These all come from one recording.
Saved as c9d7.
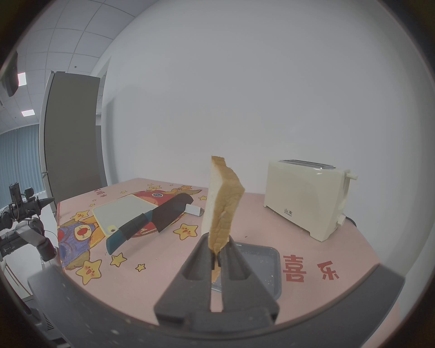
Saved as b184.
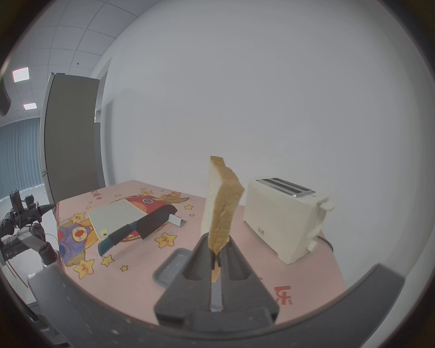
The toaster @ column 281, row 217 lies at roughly 9.2in from the camera.
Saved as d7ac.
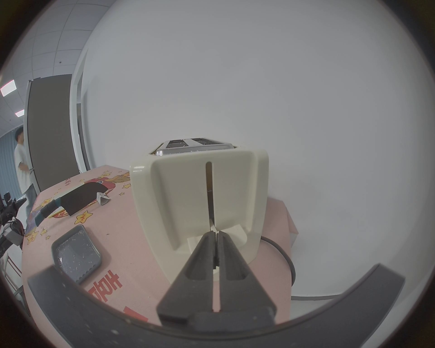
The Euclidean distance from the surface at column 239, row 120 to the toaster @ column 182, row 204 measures 9.9in.
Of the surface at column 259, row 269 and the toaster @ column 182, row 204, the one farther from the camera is the surface at column 259, row 269.
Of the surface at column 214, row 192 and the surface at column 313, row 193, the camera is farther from the surface at column 313, row 193.
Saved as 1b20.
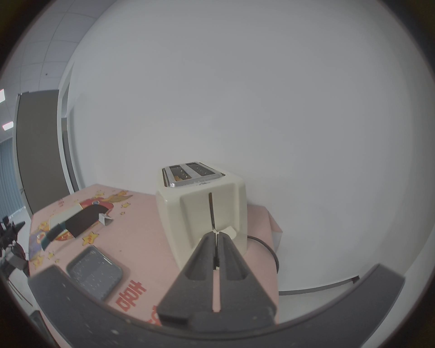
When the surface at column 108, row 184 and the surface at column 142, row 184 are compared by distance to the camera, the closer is the surface at column 142, row 184.
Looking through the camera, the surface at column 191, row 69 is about 11.4in away.
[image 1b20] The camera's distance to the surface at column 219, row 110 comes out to 12.3in.
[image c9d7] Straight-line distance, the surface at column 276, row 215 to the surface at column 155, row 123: 30.0in.
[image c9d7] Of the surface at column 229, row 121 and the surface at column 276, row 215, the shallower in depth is the surface at column 276, row 215.
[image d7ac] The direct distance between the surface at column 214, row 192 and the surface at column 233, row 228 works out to 1.8in.
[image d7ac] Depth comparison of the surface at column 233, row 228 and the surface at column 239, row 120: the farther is the surface at column 239, row 120.
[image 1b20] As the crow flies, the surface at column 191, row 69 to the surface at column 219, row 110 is 6.8in.
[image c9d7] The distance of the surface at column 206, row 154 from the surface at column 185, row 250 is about 16.2in.
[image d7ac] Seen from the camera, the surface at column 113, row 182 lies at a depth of 15.5in.
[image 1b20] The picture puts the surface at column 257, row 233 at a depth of 10.1in.
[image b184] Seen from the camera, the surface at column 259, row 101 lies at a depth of 15.6in.
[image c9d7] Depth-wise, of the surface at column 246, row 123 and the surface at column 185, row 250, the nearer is the surface at column 185, row 250.
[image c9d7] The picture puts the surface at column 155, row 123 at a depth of 24.7in.
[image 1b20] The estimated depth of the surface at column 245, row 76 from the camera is 10.5in.
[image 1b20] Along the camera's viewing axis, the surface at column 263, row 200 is 14.3in out.
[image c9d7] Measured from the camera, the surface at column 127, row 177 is 33.8in away.
